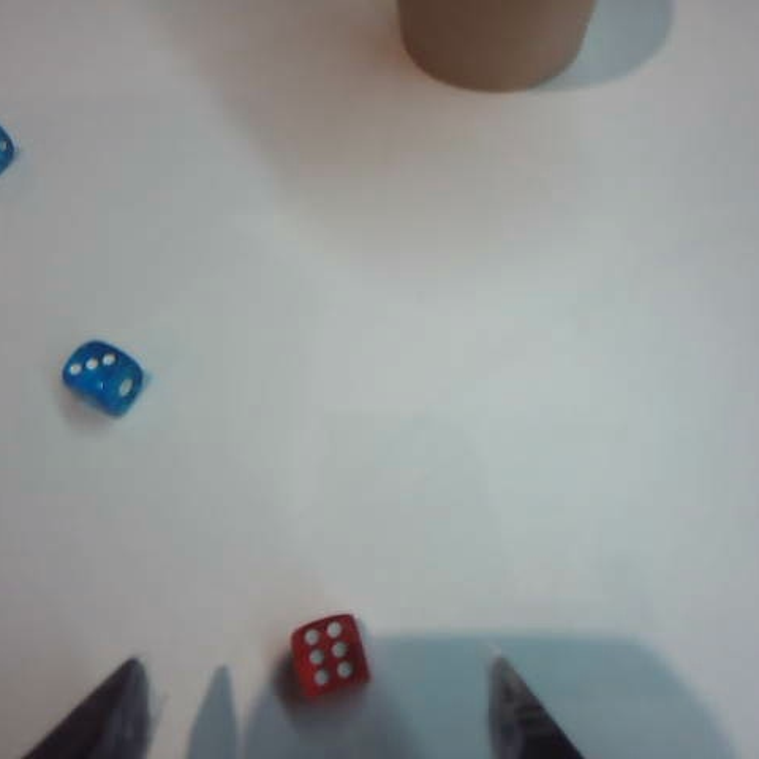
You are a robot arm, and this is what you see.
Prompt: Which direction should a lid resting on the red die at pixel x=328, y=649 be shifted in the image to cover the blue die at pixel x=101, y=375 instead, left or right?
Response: left

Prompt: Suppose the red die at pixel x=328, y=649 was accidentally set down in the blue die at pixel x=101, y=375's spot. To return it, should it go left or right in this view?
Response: right

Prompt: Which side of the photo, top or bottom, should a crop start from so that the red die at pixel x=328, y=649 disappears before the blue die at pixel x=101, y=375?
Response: bottom

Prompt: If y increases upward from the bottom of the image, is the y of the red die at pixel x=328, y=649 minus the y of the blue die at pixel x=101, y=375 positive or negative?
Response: negative

